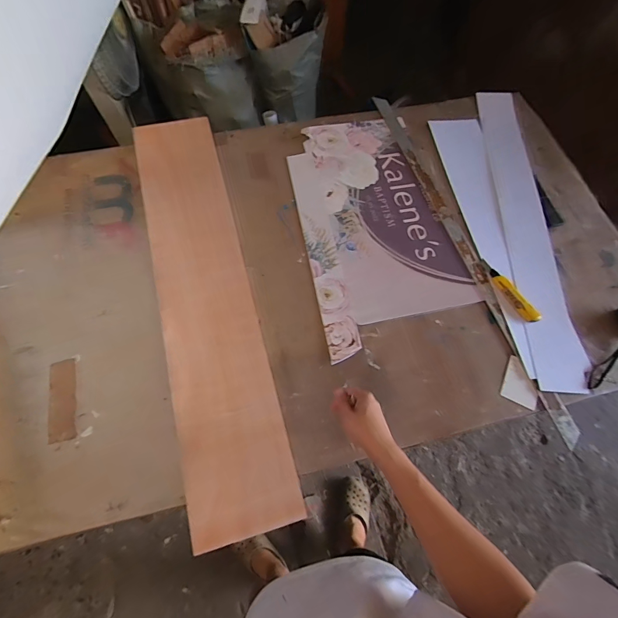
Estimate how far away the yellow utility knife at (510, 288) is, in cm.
82.5
